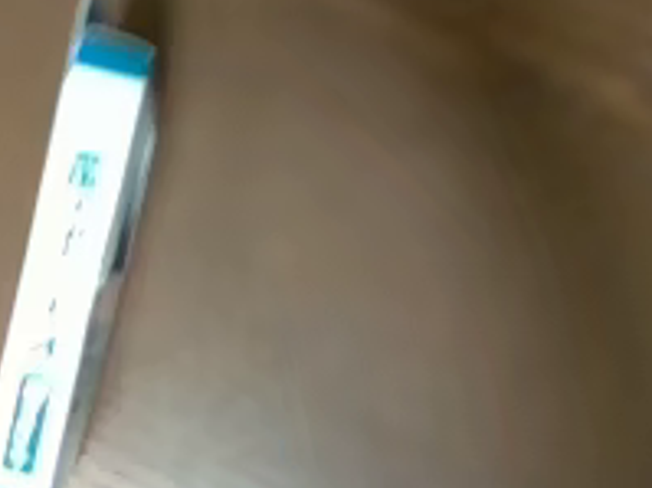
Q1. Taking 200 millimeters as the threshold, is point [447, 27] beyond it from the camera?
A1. yes

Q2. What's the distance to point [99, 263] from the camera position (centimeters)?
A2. Seen from the camera, point [99, 263] lies at a depth of 28.5 centimeters.

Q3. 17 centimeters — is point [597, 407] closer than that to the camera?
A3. no

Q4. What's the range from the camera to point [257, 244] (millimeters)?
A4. From the viewpoint of this photo, point [257, 244] is 362 millimeters away.

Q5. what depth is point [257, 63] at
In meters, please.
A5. The distance between the lens and point [257, 63] is 0.364 meters.

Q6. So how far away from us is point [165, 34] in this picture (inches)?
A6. The distance between the lens and point [165, 34] is 14.3 inches.

